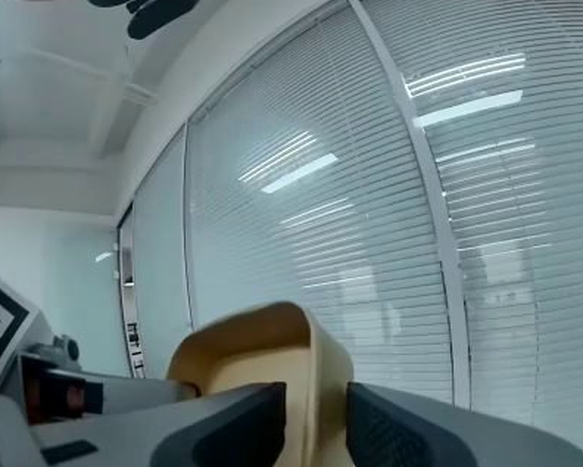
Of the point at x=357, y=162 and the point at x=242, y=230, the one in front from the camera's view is the point at x=357, y=162.
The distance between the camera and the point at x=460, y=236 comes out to 0.39 meters.
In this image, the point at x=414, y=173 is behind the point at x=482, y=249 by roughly 0.12 meters.
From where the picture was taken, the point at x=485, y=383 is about 0.29 meters away.
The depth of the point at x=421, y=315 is 0.41 meters.
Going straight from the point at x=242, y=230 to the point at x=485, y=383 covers 0.86 meters.
